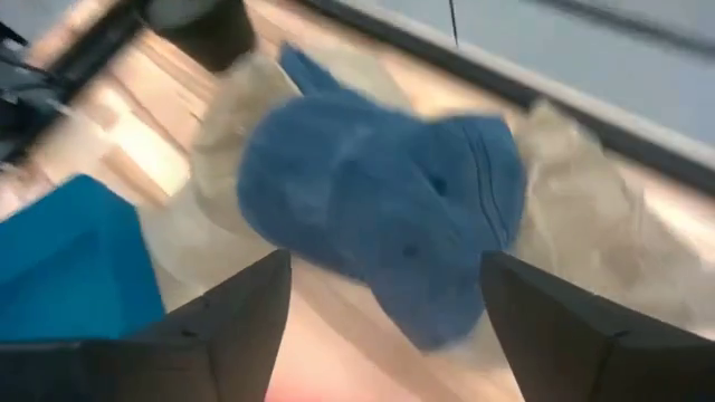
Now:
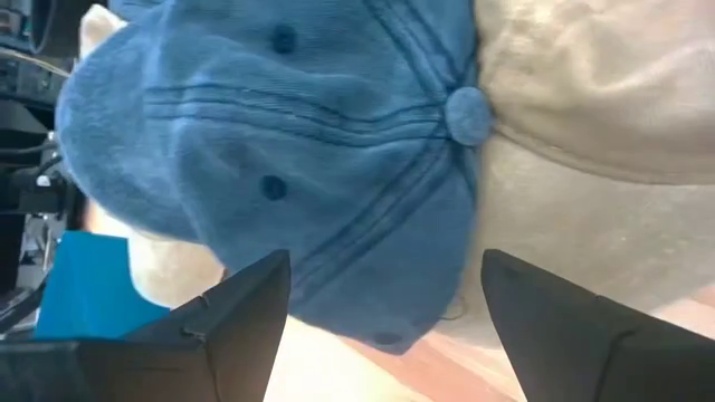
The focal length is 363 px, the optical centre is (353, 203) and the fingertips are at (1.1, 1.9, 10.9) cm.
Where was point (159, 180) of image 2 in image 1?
[309, 206]
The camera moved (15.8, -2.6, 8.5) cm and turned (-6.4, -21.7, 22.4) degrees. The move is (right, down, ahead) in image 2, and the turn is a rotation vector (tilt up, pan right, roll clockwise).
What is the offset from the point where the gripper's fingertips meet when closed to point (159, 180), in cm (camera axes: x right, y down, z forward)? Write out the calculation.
In image 1: (309, 206)
Lens distortion: small
Corrected for the turn = (309, 206) rotated by (6.4, 21.7, -22.4) degrees = (442, 155)
Parallax in x = 442 - 159 = 283 px
Pixels from centre = 442 - 353 = 89 px
Depth = (focal length · move right - pixels from centre · move ahead) / parallax = (363 · 15.8 - 89 · 8.5) / 283 = (5735.4 - 756.5) / 283 = 4978.9 / 283 = 17.6 cm
Right of the camera = (x - centre x) · depth / focal length = (159 - 353) · 17.6 / 363 = -9.4 cm
Down from the camera = (y - centre y) · depth / focal length = (180 - 203) · 17.6 / 363 = -1.1 cm
Offset = (right, down, depth) - fingertips = (-9.4, -1.1, 17.6) - (1.1, 1.9, 10.9) = (-10.5, -3.0, 6.7) cm
Between the fingers? no
